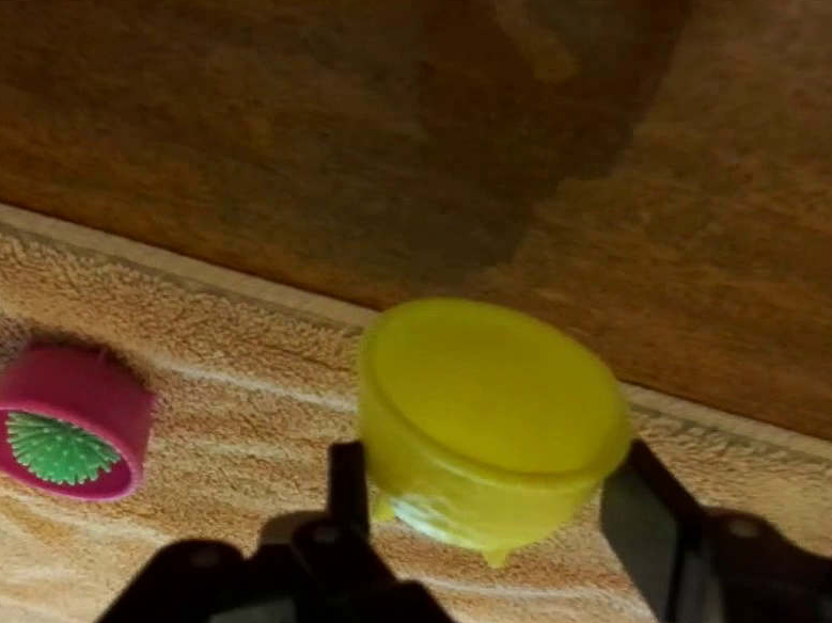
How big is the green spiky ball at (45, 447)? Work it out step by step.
True span ≈ 3.6 cm
Edges: (7, 435), (111, 470)
Apparent span = √((111 − 7)² + (470 − 435)²) = 110 px
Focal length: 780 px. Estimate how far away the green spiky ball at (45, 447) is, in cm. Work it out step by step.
Distance = focal length × true span / apparent span = 780 × 3.6 / 110 = 25.5 cm
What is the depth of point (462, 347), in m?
0.166
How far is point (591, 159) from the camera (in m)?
0.180
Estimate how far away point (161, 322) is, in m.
0.250
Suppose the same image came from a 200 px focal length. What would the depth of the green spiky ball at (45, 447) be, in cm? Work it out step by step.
Distance = focal length × true span / apparent span = 200 × 3.6 / 110 = 6.5 cm
